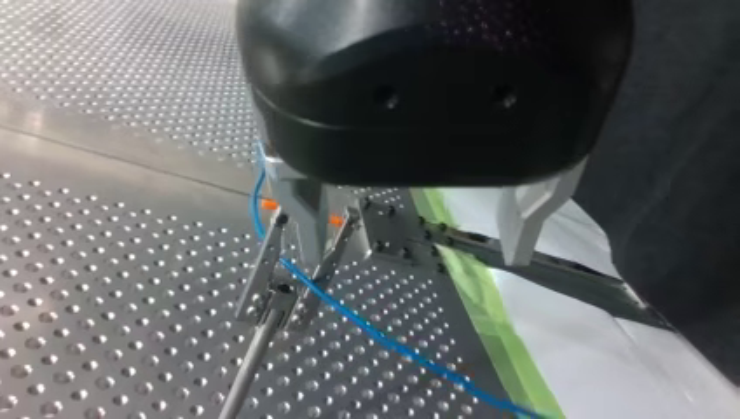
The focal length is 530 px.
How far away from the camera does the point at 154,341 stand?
0.327m

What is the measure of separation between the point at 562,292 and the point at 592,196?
390 millimetres

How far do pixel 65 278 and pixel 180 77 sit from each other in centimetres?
39.3

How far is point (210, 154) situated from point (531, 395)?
0.379 m

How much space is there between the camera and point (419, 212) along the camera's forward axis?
0.635 metres

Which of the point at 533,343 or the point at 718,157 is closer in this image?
the point at 533,343

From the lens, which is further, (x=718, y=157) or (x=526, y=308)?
(x=718, y=157)

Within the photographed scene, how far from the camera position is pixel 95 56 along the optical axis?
61.4cm

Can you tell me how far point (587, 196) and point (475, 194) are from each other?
31.1 centimetres

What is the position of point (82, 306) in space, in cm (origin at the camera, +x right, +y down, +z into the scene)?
(-17.9, 4.9, 32.5)

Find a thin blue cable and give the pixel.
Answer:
(367, 323)

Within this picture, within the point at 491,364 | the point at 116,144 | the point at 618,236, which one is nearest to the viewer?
the point at 491,364

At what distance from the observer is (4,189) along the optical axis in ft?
1.241

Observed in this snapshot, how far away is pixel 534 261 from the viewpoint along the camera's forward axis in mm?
661

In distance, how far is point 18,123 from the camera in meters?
0.449

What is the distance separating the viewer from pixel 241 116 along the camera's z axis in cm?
64.9

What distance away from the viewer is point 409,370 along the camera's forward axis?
1.304 ft

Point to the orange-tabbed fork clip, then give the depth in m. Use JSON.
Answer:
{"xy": [281, 295], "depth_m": 0.219}

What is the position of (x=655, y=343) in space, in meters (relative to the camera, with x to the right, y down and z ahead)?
(0.325, 0.136, 0.620)
